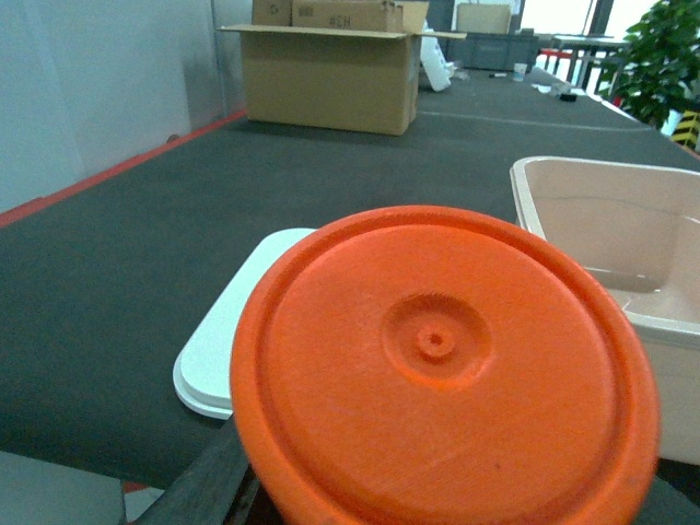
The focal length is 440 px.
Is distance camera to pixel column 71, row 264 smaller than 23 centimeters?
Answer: no
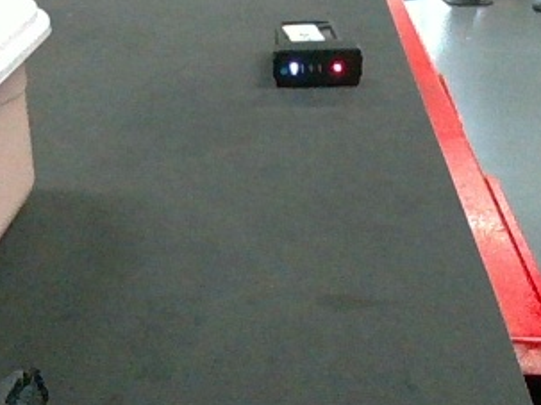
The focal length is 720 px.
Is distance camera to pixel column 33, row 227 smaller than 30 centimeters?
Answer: no
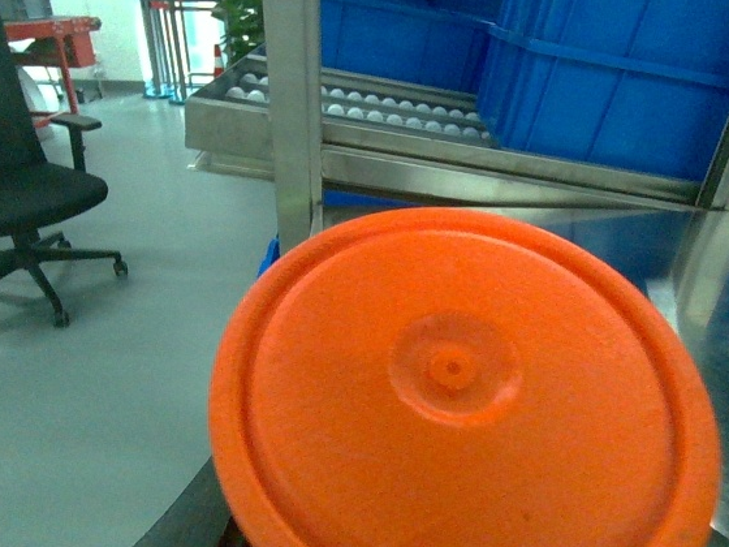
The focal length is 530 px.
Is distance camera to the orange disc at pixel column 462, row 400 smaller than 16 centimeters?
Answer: yes
